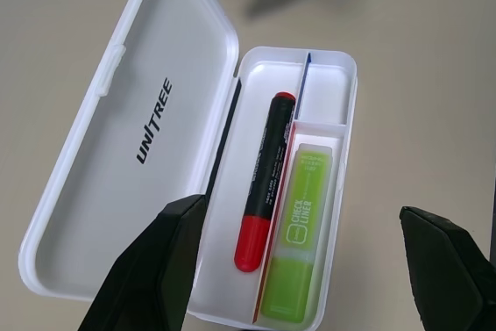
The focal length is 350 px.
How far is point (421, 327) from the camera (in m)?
0.194
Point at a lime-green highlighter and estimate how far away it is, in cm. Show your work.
Position in the image: (291, 266)
Endpoints: (281, 319), (313, 145)
Span in the image = √((313 − 281)² + (319 − 145)²) = 177 px
Physical span ≈ 11.3 cm
Distance from the camera = focal length × physical span ÷ span in the image = 350 × 11.3 ÷ 177 = 22.3 cm
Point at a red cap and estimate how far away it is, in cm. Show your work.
Position in the image: (254, 233)
Endpoints: (245, 272), (257, 216)
Span in the image = √((257 − 245)² + (272 − 216)²) = 57 px
Physical span ≈ 3.5 cm
Distance from the camera = focal length × physical span ÷ span in the image = 350 × 3.5 ÷ 57 = 21.5 cm
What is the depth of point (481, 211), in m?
0.212
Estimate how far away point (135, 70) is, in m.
0.185
